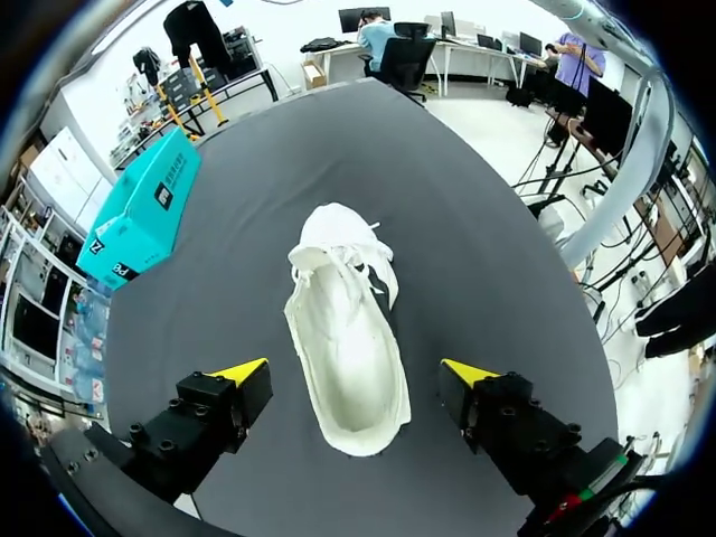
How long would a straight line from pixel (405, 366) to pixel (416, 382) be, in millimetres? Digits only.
22

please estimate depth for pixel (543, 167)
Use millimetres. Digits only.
1426

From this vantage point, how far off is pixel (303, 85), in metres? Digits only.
2.289

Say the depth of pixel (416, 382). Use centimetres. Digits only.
23.5

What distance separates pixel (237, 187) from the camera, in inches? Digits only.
17.8

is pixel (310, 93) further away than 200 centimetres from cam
No

